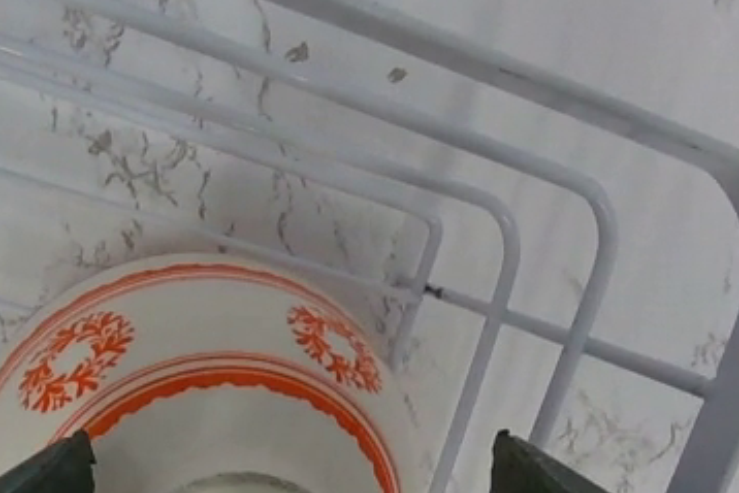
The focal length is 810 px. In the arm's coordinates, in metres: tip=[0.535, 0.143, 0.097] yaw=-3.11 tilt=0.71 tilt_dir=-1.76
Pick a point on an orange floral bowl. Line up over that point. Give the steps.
Orange floral bowl: at (236, 405)
Where the gripper would land: (289, 458)
Offset right in the picture ≈ -0.010 m
Offset up in the picture ≈ 0.010 m
Picture right, in the arm's axes = (cos(yaw), sin(yaw)) = (cos(-3.11), sin(-3.11)) = (-1.000, -0.032)
Picture up, in the arm's axes = (-sin(yaw), cos(yaw)) = (0.032, -1.000)
Move = offset right * picture right + offset up * picture up = -0.010 * (-1.000, -0.032) + 0.010 * (0.032, -1.000) = (0.010, -0.010) m
Target = tip + move = (0.535, 0.143) + (0.010, -0.010) = (0.545, 0.133) m
Distance to move = sqrt(0.010^2 + (-0.010)^2) = 0.014 m
Lined up before the move (within 0.02 m)? 0.014 < 0.02, so yes
